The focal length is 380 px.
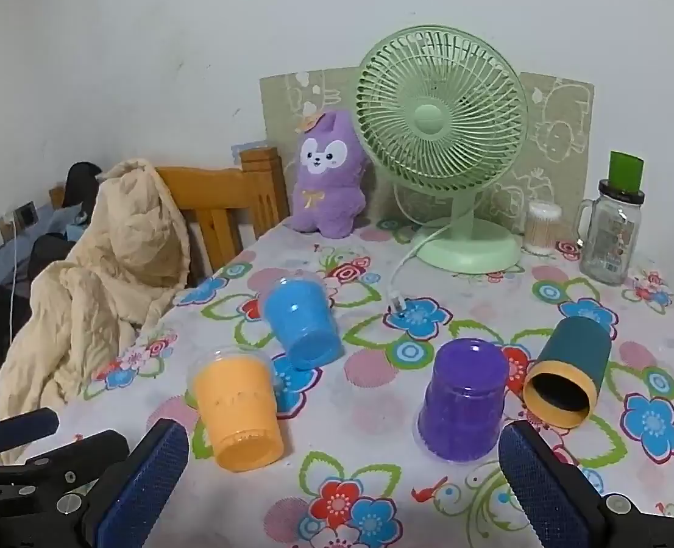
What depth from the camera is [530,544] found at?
17.8 centimetres

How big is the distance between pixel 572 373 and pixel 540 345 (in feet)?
0.386

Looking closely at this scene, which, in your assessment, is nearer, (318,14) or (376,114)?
(376,114)

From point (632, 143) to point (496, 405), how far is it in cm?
54.0

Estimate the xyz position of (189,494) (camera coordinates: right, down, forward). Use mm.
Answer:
(-118, 170, 241)

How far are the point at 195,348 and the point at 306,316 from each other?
15.5cm

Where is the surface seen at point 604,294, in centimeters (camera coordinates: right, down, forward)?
(37.0, 1.8, 42.5)

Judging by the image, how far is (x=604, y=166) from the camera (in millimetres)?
492

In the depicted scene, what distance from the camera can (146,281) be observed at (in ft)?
2.618

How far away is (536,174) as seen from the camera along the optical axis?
0.552 m

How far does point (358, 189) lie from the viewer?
2.048 feet

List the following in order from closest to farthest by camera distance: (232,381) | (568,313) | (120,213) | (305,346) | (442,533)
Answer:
(442,533), (232,381), (305,346), (568,313), (120,213)

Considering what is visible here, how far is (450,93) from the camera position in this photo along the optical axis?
0.368m

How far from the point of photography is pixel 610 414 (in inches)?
10.19

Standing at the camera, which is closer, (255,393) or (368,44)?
(255,393)

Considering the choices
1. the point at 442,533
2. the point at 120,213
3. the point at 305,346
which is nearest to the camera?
the point at 442,533

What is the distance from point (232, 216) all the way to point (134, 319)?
321 millimetres

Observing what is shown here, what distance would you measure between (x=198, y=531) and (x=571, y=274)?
1.820 ft

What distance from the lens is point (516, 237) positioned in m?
0.594

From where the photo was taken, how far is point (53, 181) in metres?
1.060

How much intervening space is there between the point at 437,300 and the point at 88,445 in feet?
1.311

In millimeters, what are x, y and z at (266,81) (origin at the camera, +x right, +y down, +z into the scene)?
(-138, -381, 659)
